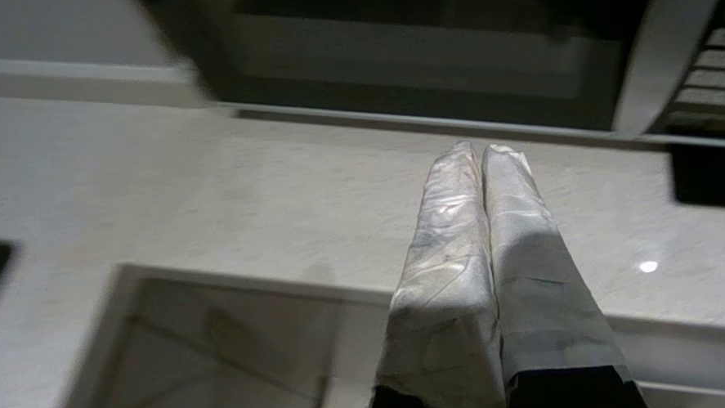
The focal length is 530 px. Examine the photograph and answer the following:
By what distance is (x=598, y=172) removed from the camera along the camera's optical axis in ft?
1.501

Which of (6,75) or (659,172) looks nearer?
(659,172)

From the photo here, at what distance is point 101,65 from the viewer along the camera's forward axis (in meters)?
0.594

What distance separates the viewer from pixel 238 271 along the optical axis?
48.7cm

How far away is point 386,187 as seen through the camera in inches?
19.38

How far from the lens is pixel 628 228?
0.430 m

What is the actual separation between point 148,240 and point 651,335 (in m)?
0.446

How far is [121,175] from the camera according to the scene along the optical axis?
1.864 feet

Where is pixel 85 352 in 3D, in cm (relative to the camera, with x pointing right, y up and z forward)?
(-23.3, -12.6, 48.6)

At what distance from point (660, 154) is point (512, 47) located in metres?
0.194

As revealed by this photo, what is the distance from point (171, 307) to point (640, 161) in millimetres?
452

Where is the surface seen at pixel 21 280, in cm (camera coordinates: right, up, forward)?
(-31.1, -7.0, 53.5)

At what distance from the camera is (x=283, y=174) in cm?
52.3

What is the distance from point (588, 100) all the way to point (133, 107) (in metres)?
0.468

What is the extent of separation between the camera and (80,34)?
21.97 inches

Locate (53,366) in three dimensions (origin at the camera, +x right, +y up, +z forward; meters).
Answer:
(-0.257, -0.137, 0.486)

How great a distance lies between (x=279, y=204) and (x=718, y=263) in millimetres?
380

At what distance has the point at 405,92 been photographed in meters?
0.445

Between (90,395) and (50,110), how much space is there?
1.089ft
